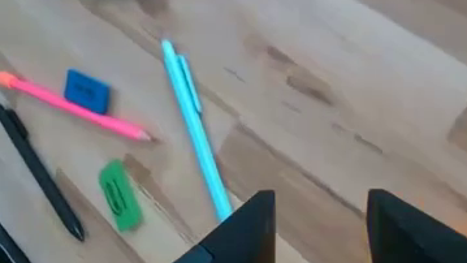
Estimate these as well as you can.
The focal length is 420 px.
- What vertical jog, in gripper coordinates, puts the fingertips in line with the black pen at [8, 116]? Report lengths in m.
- 0.053m down
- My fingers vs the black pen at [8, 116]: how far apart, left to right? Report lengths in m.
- 0.245m left
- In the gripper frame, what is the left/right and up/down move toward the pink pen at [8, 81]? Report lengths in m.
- 0.242m left; 0.024m down
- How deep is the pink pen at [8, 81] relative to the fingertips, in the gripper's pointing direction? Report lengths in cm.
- approximately 24.2cm
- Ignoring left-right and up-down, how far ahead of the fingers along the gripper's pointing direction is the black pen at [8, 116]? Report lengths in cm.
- approximately 23.7cm
